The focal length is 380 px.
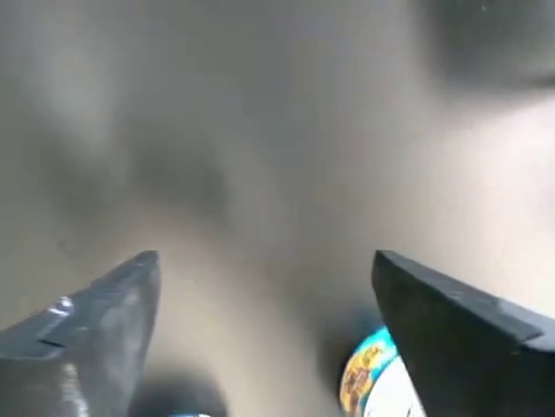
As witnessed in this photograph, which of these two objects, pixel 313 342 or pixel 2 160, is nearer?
pixel 2 160

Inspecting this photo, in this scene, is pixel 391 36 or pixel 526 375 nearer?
pixel 526 375

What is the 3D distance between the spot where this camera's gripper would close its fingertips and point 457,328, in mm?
48

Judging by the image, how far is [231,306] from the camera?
23.6 cm

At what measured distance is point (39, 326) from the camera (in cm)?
6.1

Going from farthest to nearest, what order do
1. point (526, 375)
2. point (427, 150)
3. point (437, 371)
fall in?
1. point (427, 150)
2. point (437, 371)
3. point (526, 375)

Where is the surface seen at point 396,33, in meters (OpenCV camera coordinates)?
(0.075, -0.112, 0.249)

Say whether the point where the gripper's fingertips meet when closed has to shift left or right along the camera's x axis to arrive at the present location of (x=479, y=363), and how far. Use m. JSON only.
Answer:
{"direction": "right", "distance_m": 0.036}

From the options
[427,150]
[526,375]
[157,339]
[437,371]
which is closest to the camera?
[526,375]

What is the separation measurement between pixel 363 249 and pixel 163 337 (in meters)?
0.142

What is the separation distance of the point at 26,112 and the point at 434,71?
0.251 m

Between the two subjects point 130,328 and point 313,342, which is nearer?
point 130,328

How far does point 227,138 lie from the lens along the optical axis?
0.221m

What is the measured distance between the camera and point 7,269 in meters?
0.189

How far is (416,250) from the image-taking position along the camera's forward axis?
27.9cm

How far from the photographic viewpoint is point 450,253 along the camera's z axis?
29.0 centimetres

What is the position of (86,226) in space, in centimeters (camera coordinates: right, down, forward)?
(-10.6, 1.0, 20.0)

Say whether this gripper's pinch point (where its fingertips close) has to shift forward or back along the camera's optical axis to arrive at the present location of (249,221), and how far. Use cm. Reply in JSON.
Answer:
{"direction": "forward", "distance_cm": 12.3}

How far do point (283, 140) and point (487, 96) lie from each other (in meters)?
0.158

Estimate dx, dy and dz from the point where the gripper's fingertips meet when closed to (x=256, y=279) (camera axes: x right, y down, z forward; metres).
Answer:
(-0.014, 0.026, 0.130)

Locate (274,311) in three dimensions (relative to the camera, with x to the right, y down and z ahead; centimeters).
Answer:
(-0.2, 6.6, 24.7)

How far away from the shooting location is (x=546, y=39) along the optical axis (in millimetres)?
293

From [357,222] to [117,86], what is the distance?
0.558 ft

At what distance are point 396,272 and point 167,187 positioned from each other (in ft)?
0.495

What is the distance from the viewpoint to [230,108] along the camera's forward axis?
0.219 metres

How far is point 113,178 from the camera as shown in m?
0.202

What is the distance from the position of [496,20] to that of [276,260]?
22.5cm
